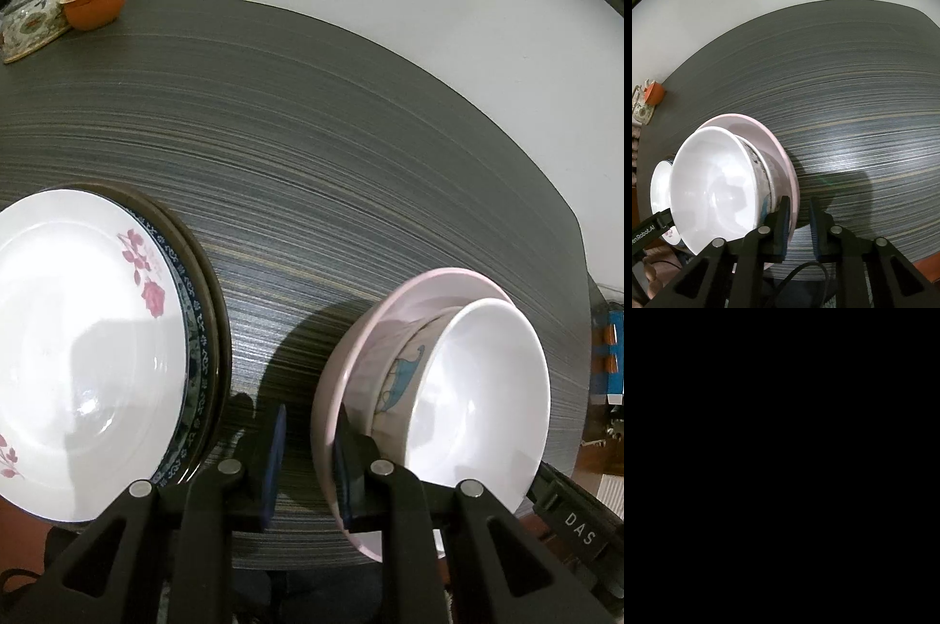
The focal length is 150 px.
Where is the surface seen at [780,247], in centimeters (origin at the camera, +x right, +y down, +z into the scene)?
(-0.4, 4.8, 6.7)

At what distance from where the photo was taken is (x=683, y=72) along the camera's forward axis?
339mm

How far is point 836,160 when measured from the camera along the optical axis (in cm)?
16.4

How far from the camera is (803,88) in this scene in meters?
0.193

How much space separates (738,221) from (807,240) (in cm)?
8.4

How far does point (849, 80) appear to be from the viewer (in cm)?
17.3

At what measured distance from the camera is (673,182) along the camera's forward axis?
121 millimetres

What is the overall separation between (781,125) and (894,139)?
143 mm

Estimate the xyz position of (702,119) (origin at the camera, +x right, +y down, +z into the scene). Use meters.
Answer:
(-0.159, -0.066, 0.250)

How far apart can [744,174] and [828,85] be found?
0.498 feet

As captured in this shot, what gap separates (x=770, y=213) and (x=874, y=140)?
0.449ft

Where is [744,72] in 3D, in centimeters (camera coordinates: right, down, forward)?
(-7.6, -14.6, 23.6)

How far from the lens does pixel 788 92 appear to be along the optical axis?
198 mm

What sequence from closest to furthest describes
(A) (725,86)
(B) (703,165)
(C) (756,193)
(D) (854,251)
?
1. (D) (854,251)
2. (C) (756,193)
3. (B) (703,165)
4. (A) (725,86)

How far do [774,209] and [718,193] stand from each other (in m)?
0.079

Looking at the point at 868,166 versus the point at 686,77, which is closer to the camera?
the point at 868,166

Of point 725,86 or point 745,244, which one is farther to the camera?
point 725,86

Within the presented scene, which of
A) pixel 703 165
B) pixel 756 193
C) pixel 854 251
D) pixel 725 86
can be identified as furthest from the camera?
pixel 725 86

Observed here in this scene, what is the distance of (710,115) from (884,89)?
0.279m

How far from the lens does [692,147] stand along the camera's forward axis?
12.4 centimetres

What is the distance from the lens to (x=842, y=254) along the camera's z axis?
5.5 centimetres

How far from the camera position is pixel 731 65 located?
25.4cm

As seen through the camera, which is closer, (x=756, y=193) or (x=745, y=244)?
(x=745, y=244)
